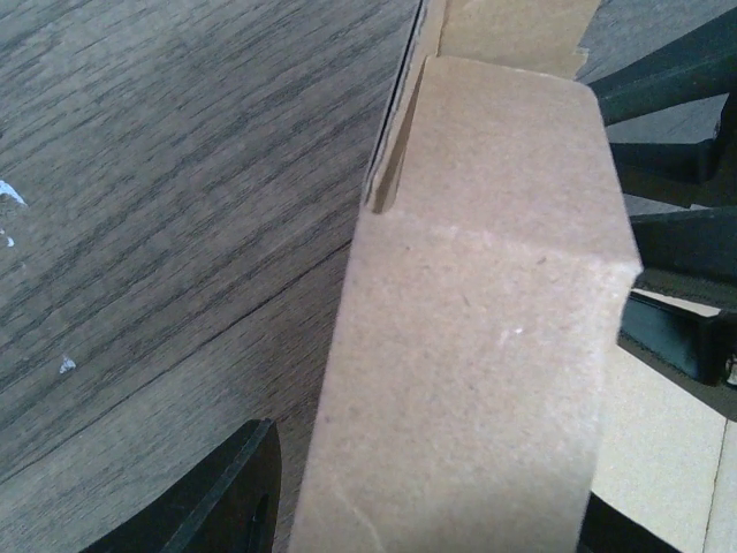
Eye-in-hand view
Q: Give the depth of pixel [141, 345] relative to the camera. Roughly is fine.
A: 16 cm
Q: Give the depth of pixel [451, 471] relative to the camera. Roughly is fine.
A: 5 cm
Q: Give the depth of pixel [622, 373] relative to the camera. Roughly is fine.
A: 19 cm
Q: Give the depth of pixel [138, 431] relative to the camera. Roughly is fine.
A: 16 cm
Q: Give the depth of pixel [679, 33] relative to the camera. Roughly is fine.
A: 20 cm
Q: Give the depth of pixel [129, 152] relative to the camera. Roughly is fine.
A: 16 cm
